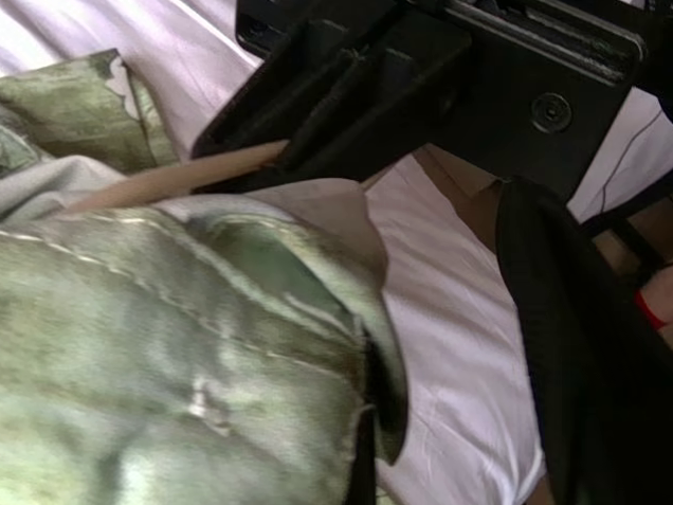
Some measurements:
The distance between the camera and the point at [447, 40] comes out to 15.3 centimeters.
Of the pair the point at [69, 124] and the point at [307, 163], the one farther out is the point at [69, 124].
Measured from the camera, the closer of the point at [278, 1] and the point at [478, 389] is the point at [278, 1].
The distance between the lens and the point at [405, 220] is 56.0 centimeters.
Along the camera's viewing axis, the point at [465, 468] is 49.6 centimeters out.
